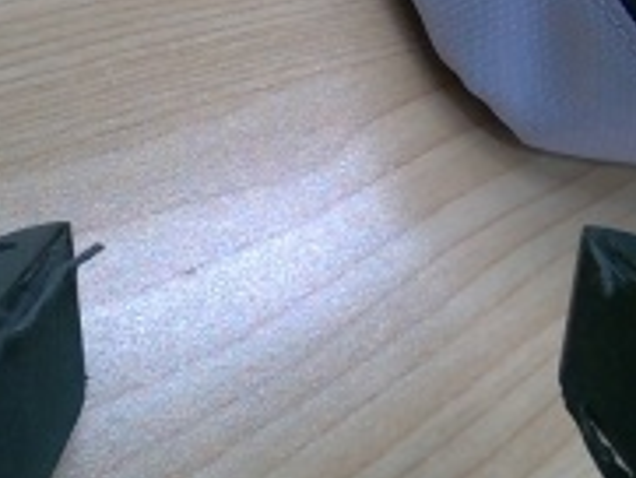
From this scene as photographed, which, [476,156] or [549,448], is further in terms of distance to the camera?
[476,156]

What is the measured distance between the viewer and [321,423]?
12.0cm

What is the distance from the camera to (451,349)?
13.6 cm

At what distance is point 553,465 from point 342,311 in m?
0.046

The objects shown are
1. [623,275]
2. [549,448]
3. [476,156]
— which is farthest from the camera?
[476,156]

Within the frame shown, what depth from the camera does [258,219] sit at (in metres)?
0.133

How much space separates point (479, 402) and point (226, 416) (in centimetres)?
4.6

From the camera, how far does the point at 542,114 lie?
0.497 feet

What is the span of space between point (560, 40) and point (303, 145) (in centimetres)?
5.0

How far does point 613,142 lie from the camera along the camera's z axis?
15.0 cm

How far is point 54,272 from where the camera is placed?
0.287 ft

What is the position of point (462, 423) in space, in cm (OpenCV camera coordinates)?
(2.4, 3.1, 12.9)

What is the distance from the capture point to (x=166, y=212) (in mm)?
127

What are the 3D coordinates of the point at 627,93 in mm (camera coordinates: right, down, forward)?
(55, -26, 140)

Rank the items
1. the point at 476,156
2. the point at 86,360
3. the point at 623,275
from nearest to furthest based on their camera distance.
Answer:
the point at 623,275
the point at 86,360
the point at 476,156

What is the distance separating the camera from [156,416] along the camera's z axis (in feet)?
0.362

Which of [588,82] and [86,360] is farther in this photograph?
[588,82]

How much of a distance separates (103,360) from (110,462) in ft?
0.050

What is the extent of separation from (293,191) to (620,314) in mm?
66

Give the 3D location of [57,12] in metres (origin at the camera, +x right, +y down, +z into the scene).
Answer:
(-0.047, -0.041, 0.138)

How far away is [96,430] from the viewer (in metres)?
0.106

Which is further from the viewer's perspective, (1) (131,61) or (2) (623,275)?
(1) (131,61)

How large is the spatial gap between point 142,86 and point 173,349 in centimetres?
5.0
